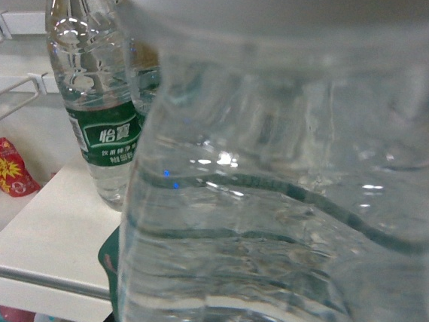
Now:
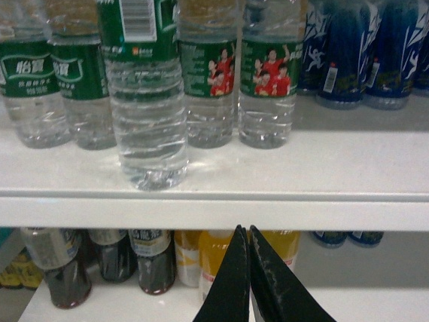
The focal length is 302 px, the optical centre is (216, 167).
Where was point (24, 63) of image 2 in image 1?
[108, 132]
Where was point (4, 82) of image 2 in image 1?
[86, 150]
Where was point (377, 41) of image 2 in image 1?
out of view
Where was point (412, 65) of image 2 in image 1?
out of view
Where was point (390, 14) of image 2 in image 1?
out of view
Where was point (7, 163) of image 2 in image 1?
[89, 232]
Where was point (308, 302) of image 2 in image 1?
on the gripper
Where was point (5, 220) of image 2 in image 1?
[88, 314]
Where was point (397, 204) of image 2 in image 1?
out of view
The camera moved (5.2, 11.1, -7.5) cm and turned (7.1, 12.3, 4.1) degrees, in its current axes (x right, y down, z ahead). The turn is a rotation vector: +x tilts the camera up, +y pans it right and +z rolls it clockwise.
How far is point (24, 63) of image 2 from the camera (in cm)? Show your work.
Same point in image 1: (108, 132)
Lens distortion: small
Without the rotation = (108, 132) rotated by (-7.1, -12.3, -4.1) degrees = (27, 179)
Shift in y = 179 − 63 = 116 px
Pixels from centre = 179 − 167 = 12 px
Depth = (focal length × move down − pixels from centre × move ahead) ÷ shift = (302 × 11.1 − 12 × (-7.5)) ÷ 116 = (3352.2 − (-90)) ÷ 116 = 3442.2 ÷ 116 = 29.7 cm
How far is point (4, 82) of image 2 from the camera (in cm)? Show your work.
Same point in image 1: (86, 150)
Lens distortion: small
Without the rotation = (86, 150) rotated by (-7.1, -12.3, -4.1) degrees = (0, 201)
Shift in y = 201 − 82 = 119 px
Pixels from centre = 201 − 167 = 34 px
Depth = (focal length × move down − pixels from centre × move ahead) ÷ shift = (302 × 11.1 − 34 × (-7.5)) ÷ 119 = (3352.2 − (-255)) ÷ 119 = 3607.2 ÷ 119 = 30.3 cm
